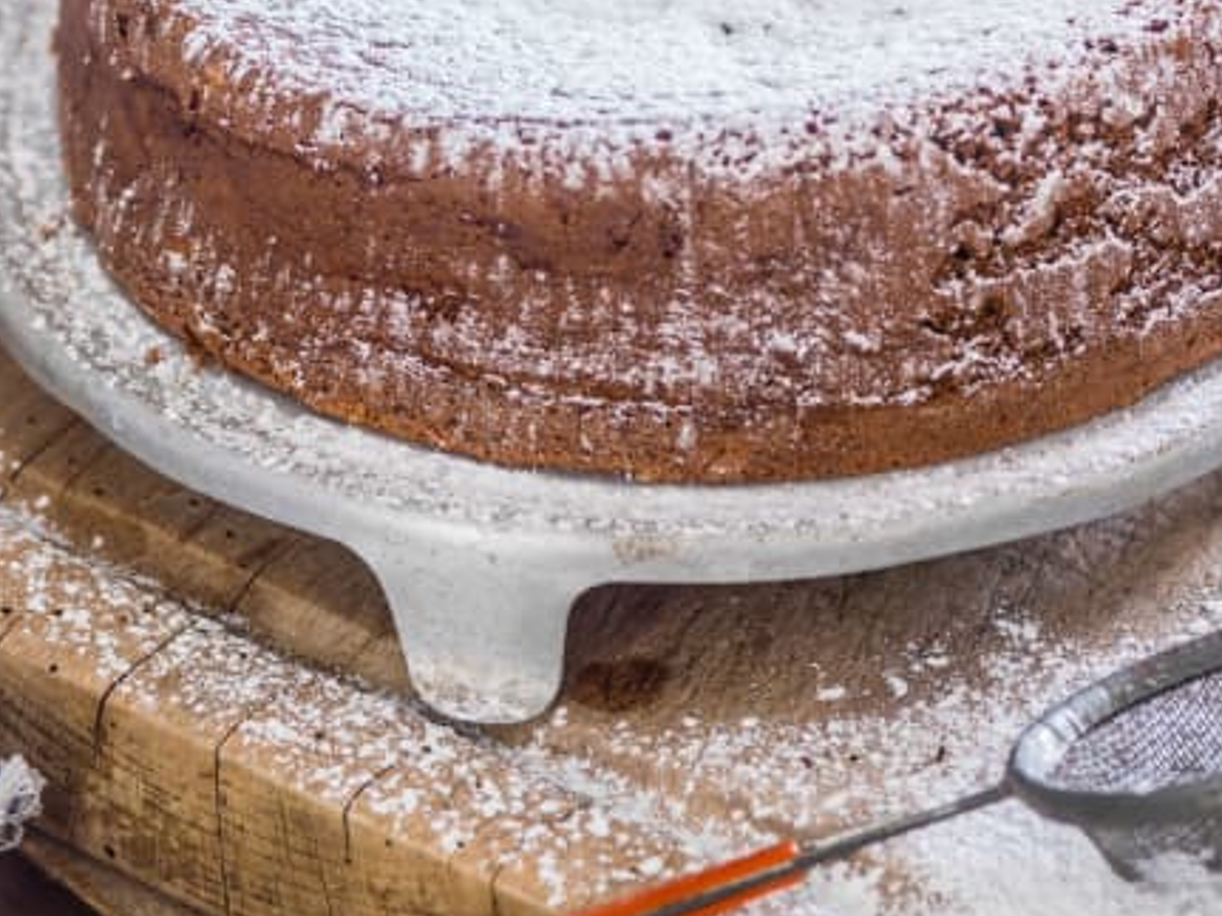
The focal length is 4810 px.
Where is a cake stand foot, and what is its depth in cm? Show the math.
Pixel: (477, 633)
Endpoints: (358, 551), (557, 693)
Size in pixels = sqrt((557 - 358)**2 + (693 - 551)**2) = 244 px
Real size ~ 3.9 cm
Distance = focal length * real size / size in pixels = 4810 * 3.9 / 244 = 76.9 cm
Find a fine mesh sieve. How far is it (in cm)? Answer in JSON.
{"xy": [1132, 775], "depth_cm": 74.4}
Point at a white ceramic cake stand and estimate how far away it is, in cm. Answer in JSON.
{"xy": [576, 523], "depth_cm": 76.6}
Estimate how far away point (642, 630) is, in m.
0.800
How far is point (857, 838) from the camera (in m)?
0.742
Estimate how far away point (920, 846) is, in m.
0.756
